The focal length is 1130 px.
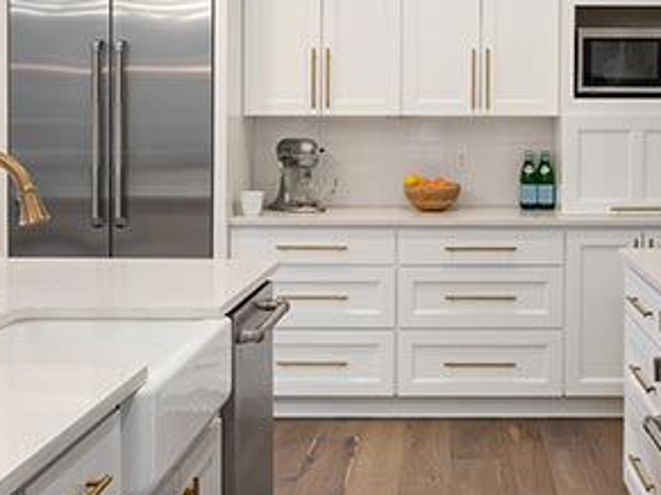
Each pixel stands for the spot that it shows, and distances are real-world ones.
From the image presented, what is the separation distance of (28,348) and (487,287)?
285 centimetres

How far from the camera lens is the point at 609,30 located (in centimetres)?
500

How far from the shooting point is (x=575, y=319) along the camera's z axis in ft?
16.2

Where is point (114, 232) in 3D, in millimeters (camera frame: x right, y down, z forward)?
(-925, -69, 5048)

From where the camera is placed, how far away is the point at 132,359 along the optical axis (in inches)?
91.6

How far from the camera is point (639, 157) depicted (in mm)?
4971

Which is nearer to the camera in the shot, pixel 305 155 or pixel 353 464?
pixel 353 464

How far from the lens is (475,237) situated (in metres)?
4.96

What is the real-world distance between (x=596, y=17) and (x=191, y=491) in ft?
11.1

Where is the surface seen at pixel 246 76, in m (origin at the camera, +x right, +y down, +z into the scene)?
(-0.38, -0.79, 5.23)

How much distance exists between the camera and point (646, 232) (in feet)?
16.0

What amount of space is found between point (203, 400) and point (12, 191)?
3132 millimetres

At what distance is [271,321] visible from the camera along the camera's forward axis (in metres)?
3.11

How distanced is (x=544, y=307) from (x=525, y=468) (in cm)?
88

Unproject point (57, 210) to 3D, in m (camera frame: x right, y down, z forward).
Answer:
(-1.17, -0.17, 5.07)

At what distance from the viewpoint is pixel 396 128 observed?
5.51 metres

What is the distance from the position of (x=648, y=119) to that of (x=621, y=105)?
0.14 m

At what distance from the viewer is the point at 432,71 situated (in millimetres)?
5136

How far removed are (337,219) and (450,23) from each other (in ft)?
3.40
